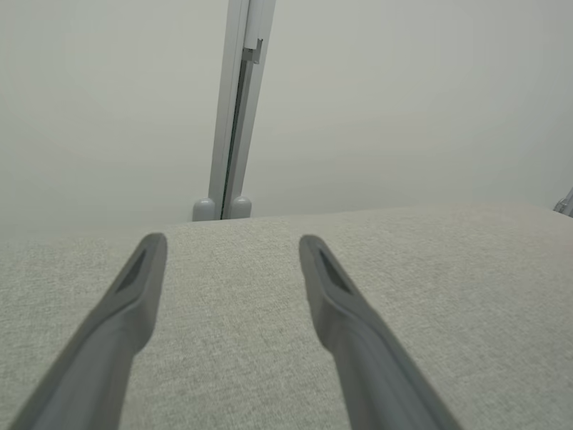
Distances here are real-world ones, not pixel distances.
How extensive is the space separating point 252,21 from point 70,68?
260mm

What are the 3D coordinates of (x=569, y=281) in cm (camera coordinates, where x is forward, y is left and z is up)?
(32.6, -24.6, -5.8)

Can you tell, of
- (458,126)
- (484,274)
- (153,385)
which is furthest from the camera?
(458,126)

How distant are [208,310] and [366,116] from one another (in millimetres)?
556

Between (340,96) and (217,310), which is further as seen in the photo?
(340,96)

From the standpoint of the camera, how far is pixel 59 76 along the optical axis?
42.2cm

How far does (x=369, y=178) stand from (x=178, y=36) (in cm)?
46.0

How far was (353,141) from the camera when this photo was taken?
686mm

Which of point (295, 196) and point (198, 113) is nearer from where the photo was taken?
point (198, 113)

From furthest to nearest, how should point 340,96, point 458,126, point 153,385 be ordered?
point 458,126 → point 340,96 → point 153,385

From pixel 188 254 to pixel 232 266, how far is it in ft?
0.121

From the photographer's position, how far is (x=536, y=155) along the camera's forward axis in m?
0.955

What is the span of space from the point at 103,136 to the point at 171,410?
445 millimetres

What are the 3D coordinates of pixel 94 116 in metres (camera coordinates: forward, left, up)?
(0.463, 0.269, 0.140)

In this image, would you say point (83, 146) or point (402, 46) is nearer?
point (83, 146)

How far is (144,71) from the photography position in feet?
1.528

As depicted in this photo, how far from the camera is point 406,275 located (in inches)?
11.10

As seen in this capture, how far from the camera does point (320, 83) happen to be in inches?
23.39

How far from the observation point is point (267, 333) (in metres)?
0.198

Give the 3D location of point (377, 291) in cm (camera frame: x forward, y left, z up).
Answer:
(25.5, -6.4, -5.4)

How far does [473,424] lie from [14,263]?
287 mm

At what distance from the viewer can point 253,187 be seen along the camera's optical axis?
0.644 m

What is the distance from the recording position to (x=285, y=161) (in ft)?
2.113
